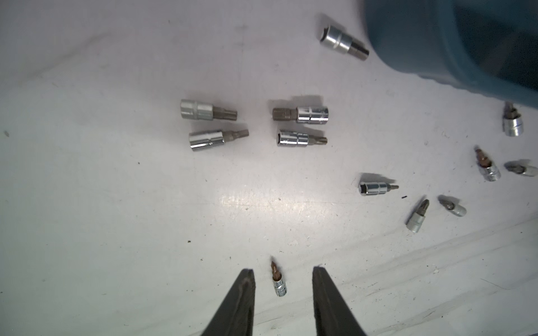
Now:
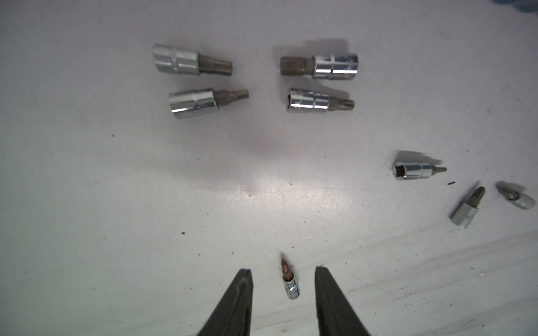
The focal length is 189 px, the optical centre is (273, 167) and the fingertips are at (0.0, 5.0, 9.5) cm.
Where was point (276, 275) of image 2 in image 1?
[267, 276]
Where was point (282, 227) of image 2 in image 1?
[272, 235]
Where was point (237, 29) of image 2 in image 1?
[241, 89]
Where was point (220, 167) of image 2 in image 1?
[223, 187]
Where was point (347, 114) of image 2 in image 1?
[322, 147]
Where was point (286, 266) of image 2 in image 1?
[275, 268]
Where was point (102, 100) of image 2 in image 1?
[134, 137]
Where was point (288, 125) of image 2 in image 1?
[278, 155]
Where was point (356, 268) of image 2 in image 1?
[333, 268]
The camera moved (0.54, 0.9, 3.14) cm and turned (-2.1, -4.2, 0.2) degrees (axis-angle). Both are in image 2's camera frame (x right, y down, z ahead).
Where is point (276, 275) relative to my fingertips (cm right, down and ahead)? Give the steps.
Same point in image 1: (267, 276)
Lens distortion: small
Corrected for the turn = (267, 276) rotated by (2.1, 4.2, -0.2) degrees = (281, 267)
Shift in y = 267 - 275 = -8 px, too small to triangulate
Depth ≈ 16.2 cm
Right of the camera ≈ 0.3 cm
Down from the camera ≈ 8.8 cm
From the fingertips = (right, down, depth) - fingertips = (0.3, 8.8, 16.2) - (0.0, 5.0, 9.5) = (0.3, 3.8, 6.7) cm
Between the fingers? no
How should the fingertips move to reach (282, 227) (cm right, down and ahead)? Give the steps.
Same point in image 1: (272, 235)
Lens distortion: small
Corrected for the turn = (272, 235) rotated by (2.1, 4.2, -0.2) degrees = (286, 227)
Shift in x = 286 - 282 = 4 px, too small to triangulate
Depth ≈ 14.0 cm
Right of the camera ≈ 0.6 cm
Down from the camera ≈ 4.2 cm
From the fingertips = (right, down, depth) - fingertips = (0.6, 4.2, 14.0) - (0.0, 5.0, 9.5) = (0.6, -0.8, 4.5) cm
Between the fingers? no
